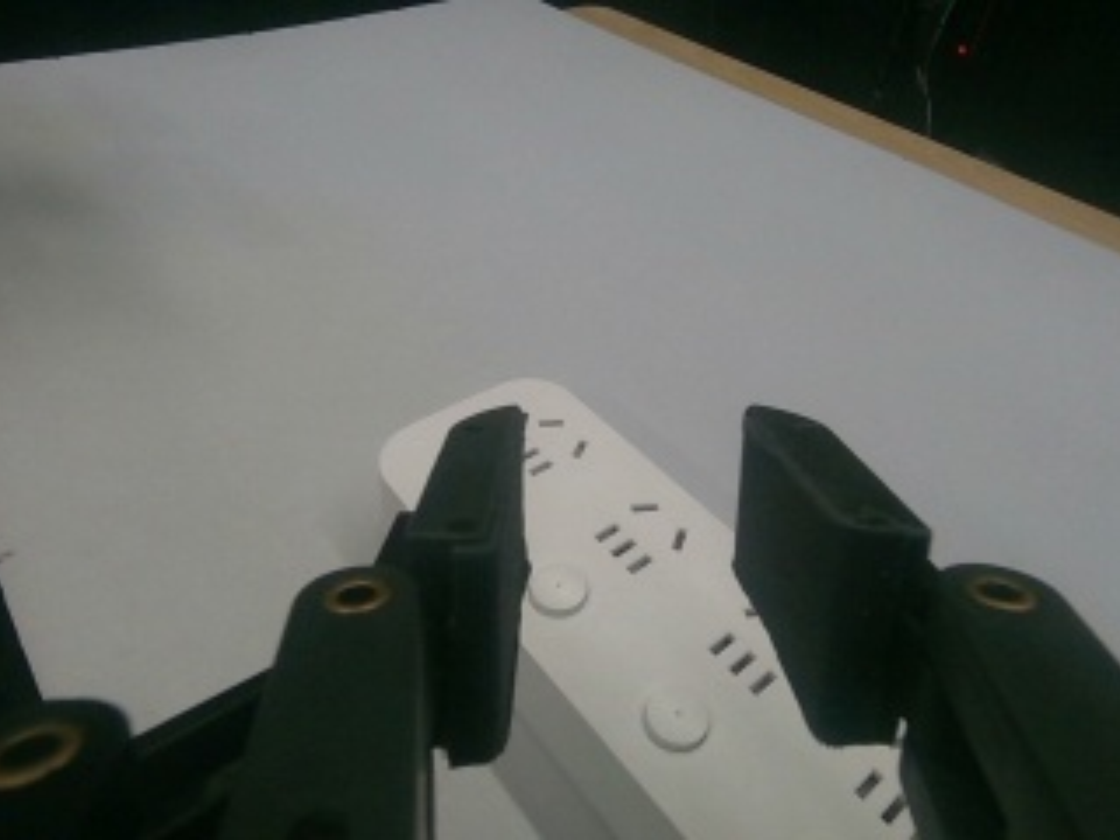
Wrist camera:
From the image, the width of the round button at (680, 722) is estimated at 0.5 in.
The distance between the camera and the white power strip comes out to 6.9 in.
